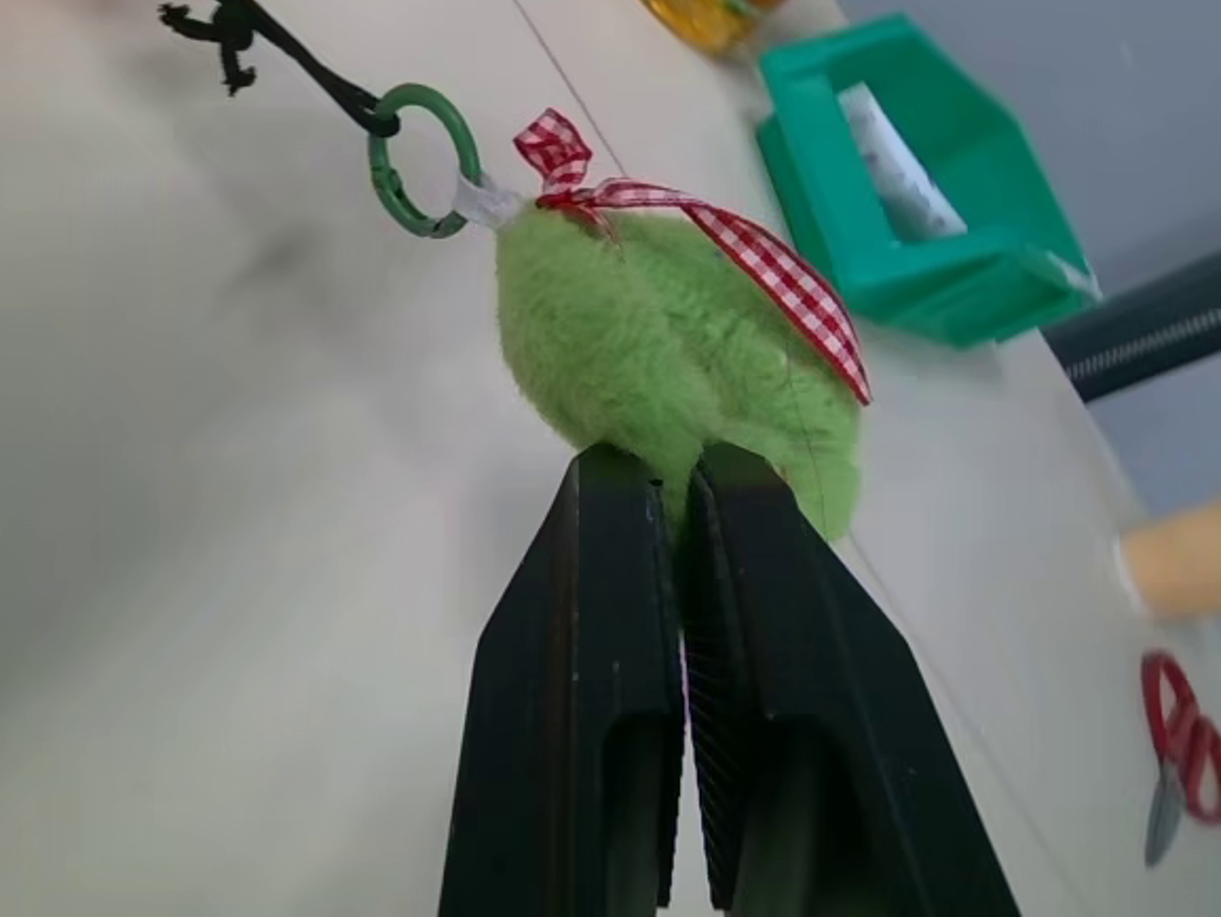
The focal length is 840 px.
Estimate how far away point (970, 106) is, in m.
0.449
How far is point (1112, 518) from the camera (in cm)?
52.3
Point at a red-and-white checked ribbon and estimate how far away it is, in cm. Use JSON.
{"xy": [717, 241], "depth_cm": 11.8}
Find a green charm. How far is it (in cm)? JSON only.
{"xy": [674, 358], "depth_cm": 9.9}
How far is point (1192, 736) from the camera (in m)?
0.444
